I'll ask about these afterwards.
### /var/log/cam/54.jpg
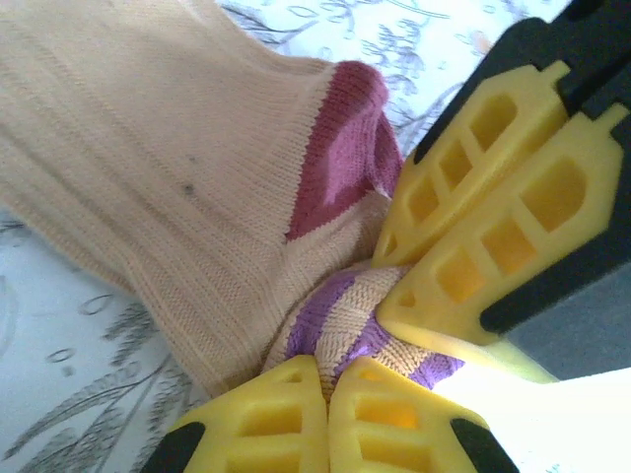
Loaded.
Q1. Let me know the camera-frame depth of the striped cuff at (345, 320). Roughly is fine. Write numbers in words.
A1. nine centimetres

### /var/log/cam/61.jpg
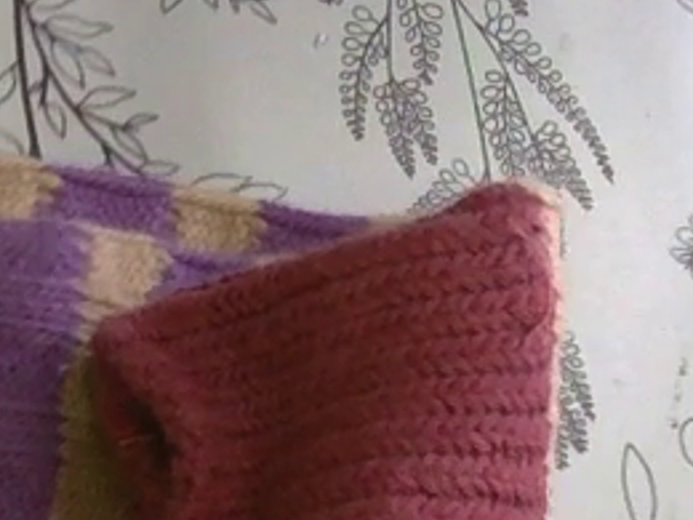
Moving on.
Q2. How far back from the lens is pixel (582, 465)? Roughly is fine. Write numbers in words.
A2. twelve centimetres

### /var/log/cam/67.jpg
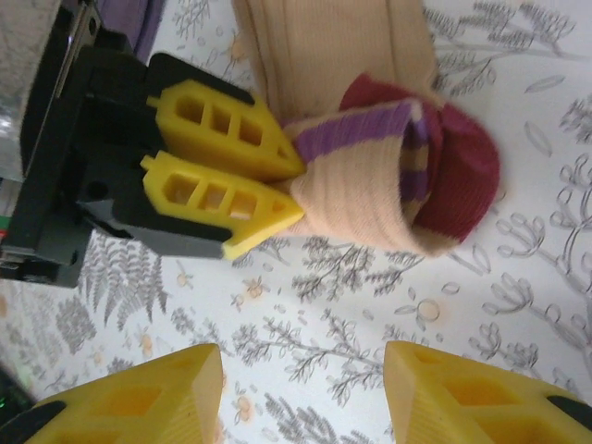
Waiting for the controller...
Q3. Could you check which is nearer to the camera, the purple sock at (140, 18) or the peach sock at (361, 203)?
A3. the peach sock

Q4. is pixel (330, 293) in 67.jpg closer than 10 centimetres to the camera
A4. no

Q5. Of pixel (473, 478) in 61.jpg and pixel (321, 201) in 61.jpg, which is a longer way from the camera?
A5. pixel (321, 201) in 61.jpg

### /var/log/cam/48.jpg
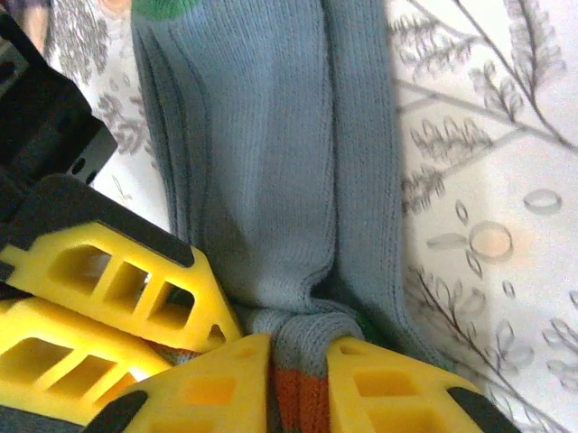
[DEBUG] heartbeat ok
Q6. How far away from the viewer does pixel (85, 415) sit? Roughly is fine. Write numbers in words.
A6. eight centimetres

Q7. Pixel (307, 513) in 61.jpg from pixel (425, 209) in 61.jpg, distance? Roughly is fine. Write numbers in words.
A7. six centimetres

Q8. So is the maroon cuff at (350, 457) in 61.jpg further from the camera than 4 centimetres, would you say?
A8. yes

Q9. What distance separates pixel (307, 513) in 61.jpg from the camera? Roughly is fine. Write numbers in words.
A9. eight centimetres

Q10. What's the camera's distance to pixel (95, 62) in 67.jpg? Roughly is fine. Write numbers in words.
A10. twelve centimetres

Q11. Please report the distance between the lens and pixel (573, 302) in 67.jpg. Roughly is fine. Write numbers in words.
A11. twelve centimetres

